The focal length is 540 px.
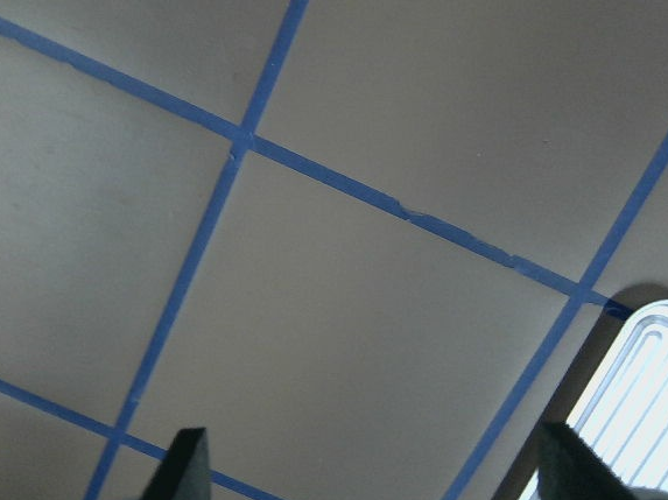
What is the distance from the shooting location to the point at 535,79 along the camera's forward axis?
31.8 centimetres

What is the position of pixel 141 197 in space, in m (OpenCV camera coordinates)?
(-0.125, -0.034, 0.351)

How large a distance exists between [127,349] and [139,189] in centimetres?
11.5

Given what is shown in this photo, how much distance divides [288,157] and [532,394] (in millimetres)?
229

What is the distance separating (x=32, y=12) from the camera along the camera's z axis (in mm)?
323

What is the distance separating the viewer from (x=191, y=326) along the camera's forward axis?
37.3 centimetres

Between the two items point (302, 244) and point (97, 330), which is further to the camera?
point (97, 330)

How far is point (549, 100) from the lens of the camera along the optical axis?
1.054ft

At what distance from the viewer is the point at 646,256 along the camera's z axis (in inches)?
13.53

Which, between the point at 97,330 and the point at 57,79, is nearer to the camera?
the point at 57,79

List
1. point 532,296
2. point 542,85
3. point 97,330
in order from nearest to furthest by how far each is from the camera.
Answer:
point 542,85 < point 532,296 < point 97,330

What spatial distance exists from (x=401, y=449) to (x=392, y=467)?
1.7 cm

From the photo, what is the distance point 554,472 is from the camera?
135 millimetres

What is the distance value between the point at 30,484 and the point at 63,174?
0.246 metres

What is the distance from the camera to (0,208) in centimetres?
35.8

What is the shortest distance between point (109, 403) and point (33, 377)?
5.8cm

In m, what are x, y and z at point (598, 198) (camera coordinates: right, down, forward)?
(0.163, -0.032, 0.335)

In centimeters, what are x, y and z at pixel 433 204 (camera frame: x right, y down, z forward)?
(6.2, -2.9, 34.2)

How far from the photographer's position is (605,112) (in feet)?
1.054

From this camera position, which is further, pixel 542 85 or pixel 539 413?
pixel 539 413

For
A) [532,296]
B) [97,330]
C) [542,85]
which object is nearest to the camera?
[542,85]

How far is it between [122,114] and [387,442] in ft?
0.933

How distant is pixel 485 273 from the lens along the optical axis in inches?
13.86
